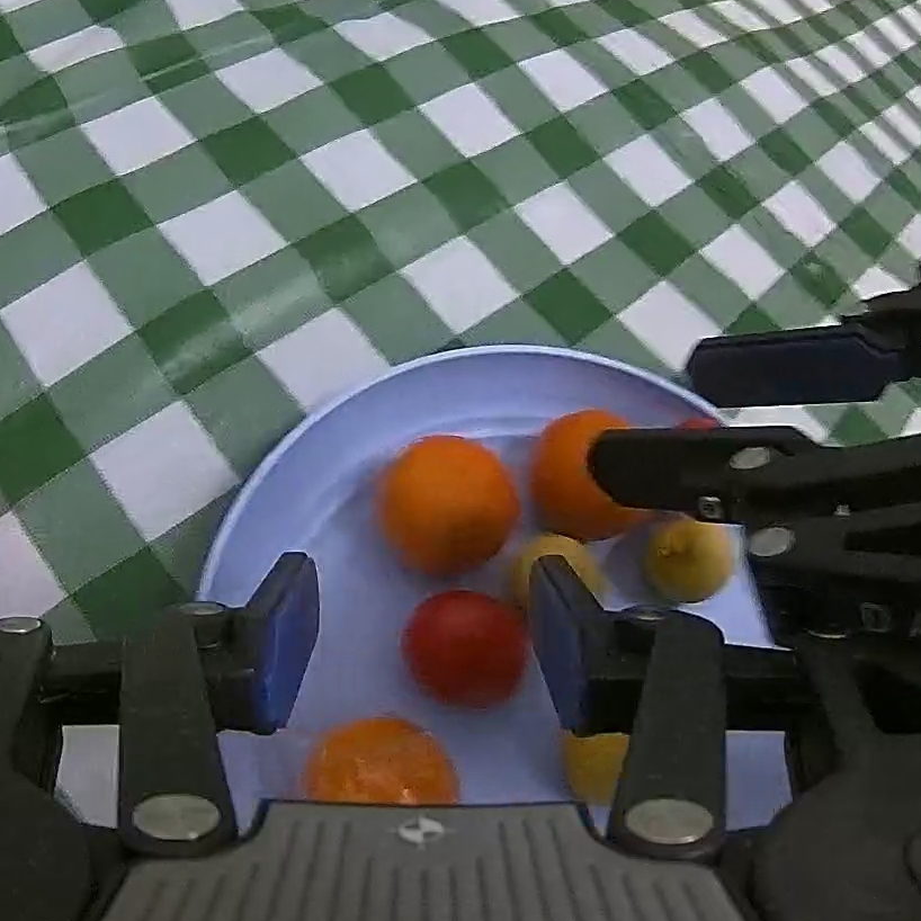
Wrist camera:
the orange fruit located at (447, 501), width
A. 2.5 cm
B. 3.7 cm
B. 3.7 cm

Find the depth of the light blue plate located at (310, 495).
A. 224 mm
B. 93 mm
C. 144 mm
A. 224 mm

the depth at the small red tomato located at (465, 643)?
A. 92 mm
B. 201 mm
B. 201 mm

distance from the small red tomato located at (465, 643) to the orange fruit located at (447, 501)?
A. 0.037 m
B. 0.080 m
A. 0.037 m

